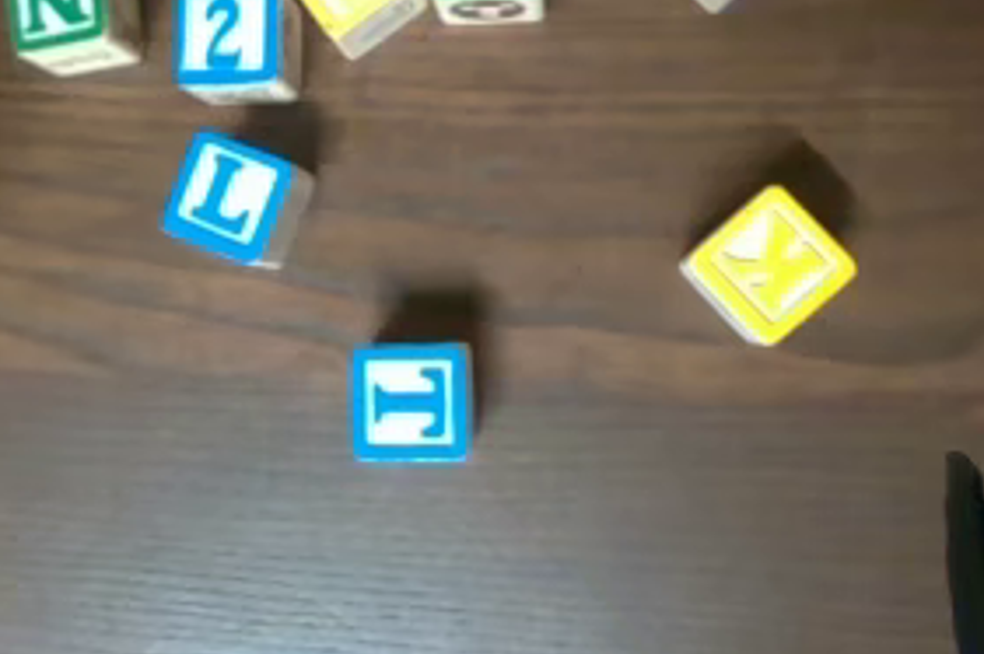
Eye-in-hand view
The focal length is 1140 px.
How far away from the viewer does the cube near <239, 194> sit? Round it. -> 31 cm
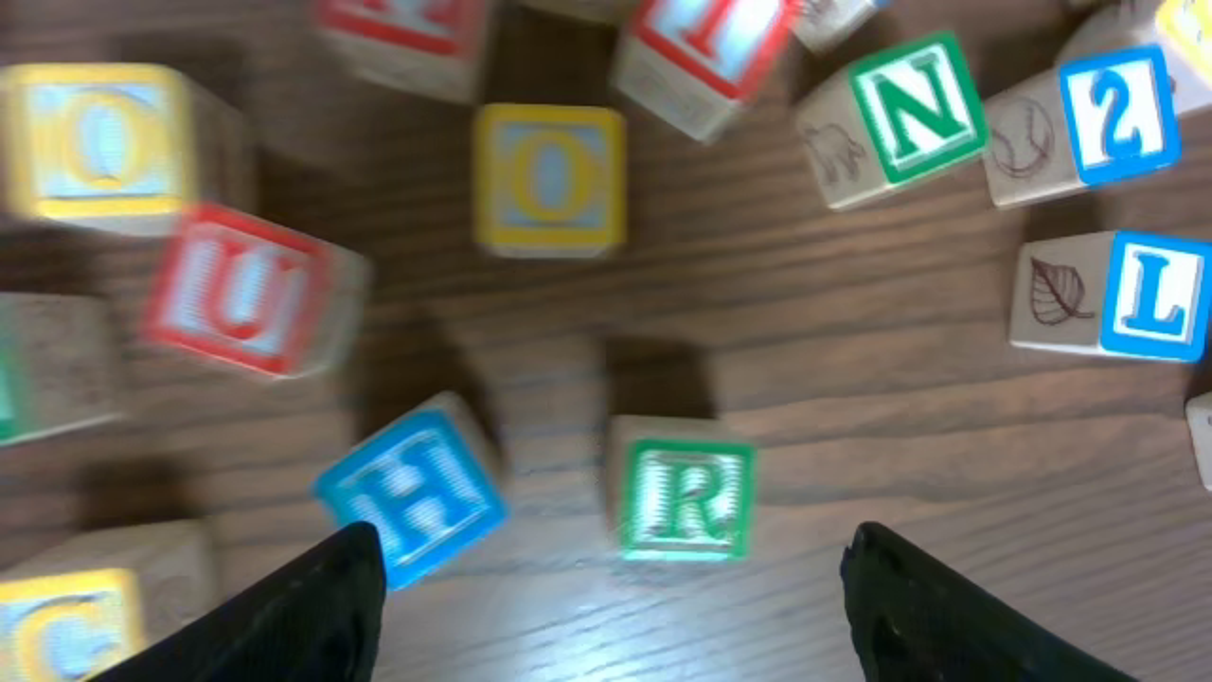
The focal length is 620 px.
How far away from the viewer does the block near <409, 484> sit? Round it. -> 13 cm
